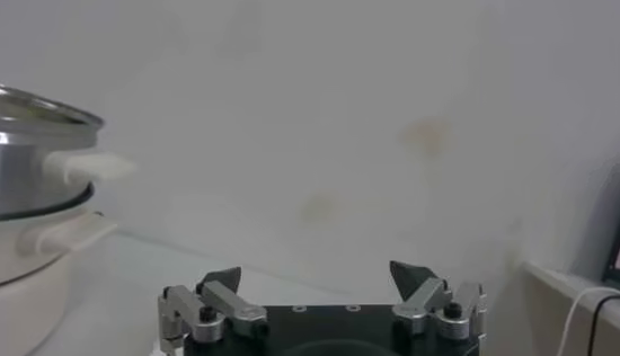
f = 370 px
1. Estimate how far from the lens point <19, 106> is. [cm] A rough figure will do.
43 cm.
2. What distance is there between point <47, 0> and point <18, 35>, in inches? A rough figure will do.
3 in.
